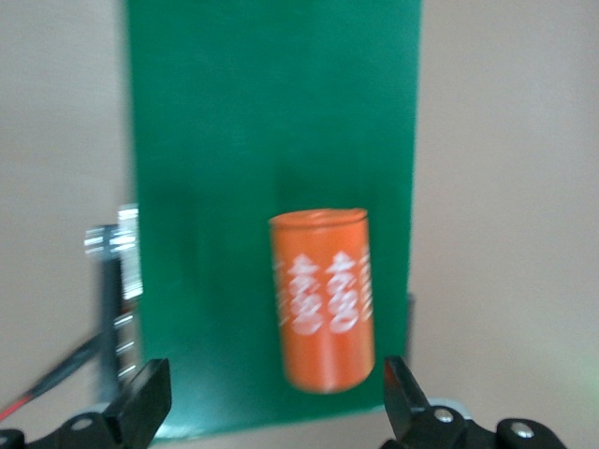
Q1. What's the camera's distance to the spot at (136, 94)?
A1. 0.17 m

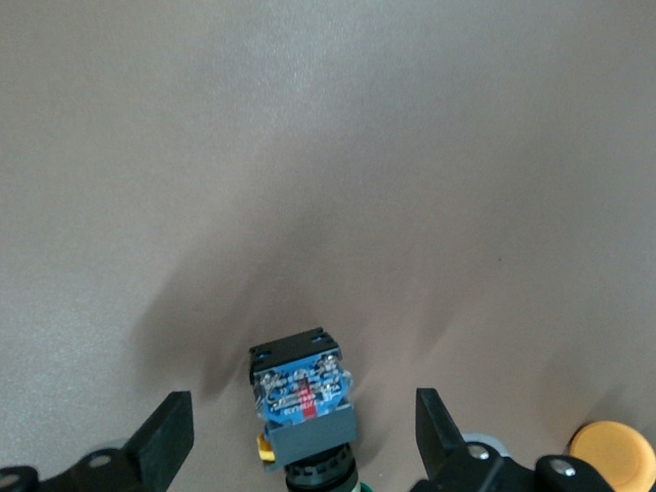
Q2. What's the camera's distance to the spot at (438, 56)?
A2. 0.18 m

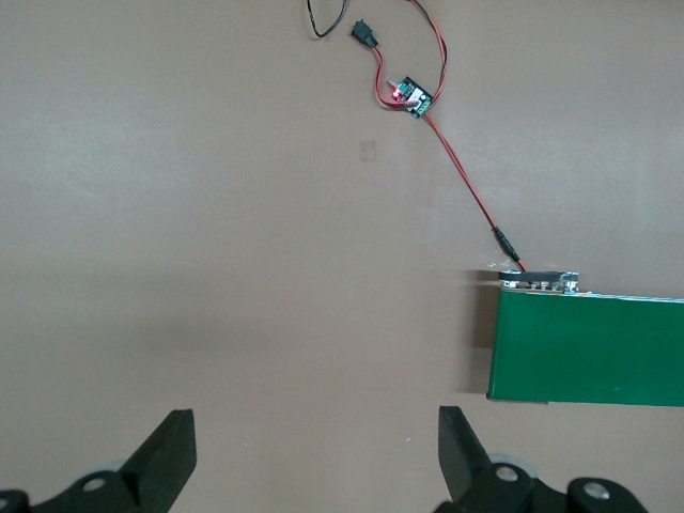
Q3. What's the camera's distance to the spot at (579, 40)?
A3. 0.57 m

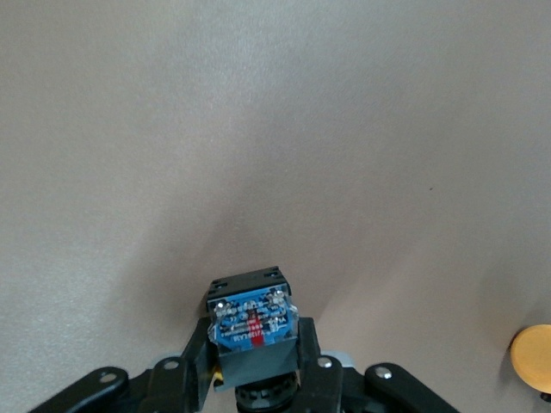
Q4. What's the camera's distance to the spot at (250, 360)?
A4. 0.13 m

